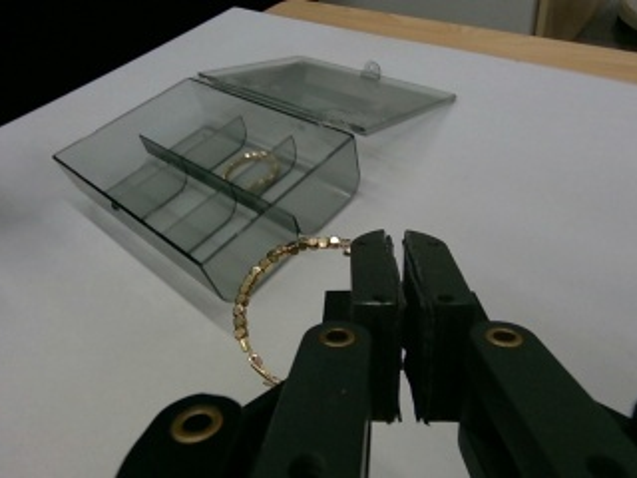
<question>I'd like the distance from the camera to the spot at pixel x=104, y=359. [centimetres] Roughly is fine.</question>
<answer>25</answer>
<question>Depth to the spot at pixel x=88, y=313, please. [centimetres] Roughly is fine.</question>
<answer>27</answer>
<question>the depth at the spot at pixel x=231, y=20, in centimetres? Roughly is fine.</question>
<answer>56</answer>
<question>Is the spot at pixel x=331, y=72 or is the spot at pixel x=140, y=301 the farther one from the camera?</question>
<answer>spot at pixel x=331, y=72</answer>
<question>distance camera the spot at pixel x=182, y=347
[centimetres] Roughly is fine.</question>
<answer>24</answer>
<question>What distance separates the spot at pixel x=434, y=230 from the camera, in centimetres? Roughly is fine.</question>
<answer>26</answer>
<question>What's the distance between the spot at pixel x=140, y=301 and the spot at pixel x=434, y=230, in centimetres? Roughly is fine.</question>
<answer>18</answer>
